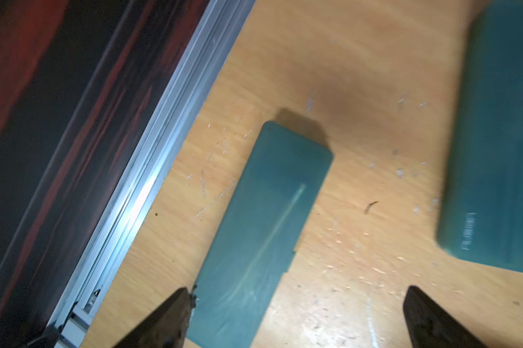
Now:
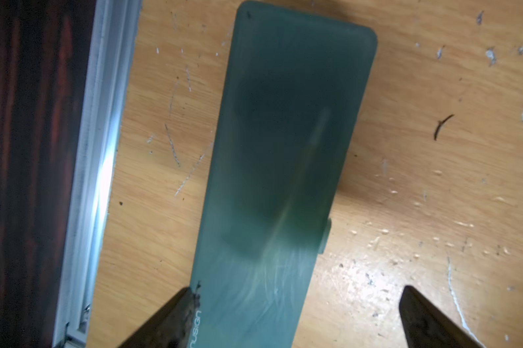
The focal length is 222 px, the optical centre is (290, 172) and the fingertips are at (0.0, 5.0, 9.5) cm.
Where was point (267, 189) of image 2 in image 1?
[259, 224]
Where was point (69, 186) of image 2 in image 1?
[111, 193]
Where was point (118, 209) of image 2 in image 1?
[153, 218]
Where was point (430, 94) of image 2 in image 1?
[365, 187]
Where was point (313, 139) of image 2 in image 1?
[293, 199]
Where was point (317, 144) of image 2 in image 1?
[295, 202]
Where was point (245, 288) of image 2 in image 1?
[232, 287]
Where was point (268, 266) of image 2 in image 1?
[250, 275]
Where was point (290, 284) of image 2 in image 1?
[262, 291]
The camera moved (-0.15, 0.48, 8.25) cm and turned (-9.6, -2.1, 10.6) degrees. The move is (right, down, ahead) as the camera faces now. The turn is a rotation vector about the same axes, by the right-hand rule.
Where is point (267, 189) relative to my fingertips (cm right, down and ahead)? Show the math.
In image 1: (259, 224)
Lens distortion: small
Without the rotation = (259, 224) rotated by (9.6, 2.1, -10.6) degrees = (274, 190)
Parallax in x = 274 - 267 = 7 px, too small to triangulate
Estimated depth: about 11.7 cm
Right of the camera = (x - centre x) * depth / focal length = (267 - 290) * 11.7 / 222 = -1.2 cm
Down from the camera = (y - centre y) * depth / focal length = (189 - 172) * 11.7 / 222 = 0.9 cm
Offset = (right, down, depth) - fingertips = (-1.2, 0.9, 11.7) - (0.0, 5.0, 9.5) = (-1.2, -4.1, 2.2) cm
Is that point where the fingertips would close? no
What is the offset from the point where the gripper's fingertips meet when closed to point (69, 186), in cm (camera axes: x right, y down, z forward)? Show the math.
In image 1: (111, 193)
Lens distortion: small
Without the rotation = (111, 193) rotated by (9.6, 2.1, -10.6) degrees = (130, 186)
Parallax in x = 130 - 69 = 61 px
Pixels from centre = 130 - 290 = -160 px
Depth = (focal length * move right - pixels from centre * move ahead) / parallax = (222 * (-0.15) - (-160) * 8.25) / 61 = (-33.3 - (-1320)) / 61 = 1286.7 / 61 = 21.1 cm
Right of the camera: about -21.1 cm
Down from the camera: about 1.2 cm
Offset = (right, down, depth) - fingertips = (-21.1, 1.2, 21.1) - (0.0, 5.0, 9.5) = (-21.1, -3.8, 11.6) cm
Is that point where the fingertips would close? no
